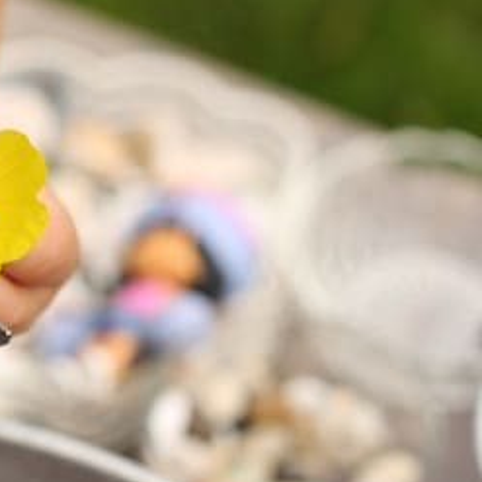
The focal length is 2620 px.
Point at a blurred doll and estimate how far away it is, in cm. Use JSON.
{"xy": [162, 285], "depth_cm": 97.9}
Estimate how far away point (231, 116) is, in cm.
109.4
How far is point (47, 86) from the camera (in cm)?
110.2
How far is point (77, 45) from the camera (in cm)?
115.0
